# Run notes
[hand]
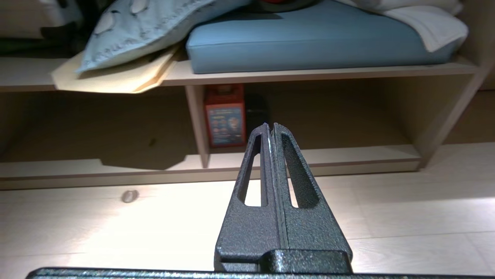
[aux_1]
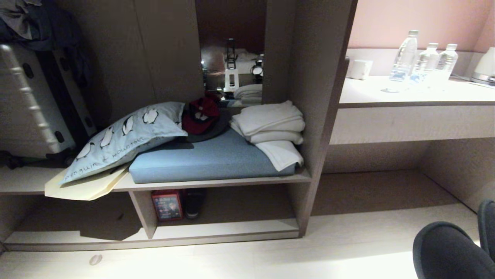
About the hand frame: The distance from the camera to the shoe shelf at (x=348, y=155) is 931 mm.
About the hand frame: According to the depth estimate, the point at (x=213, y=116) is 892 mm from the camera.
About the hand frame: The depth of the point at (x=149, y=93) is 1242 mm.
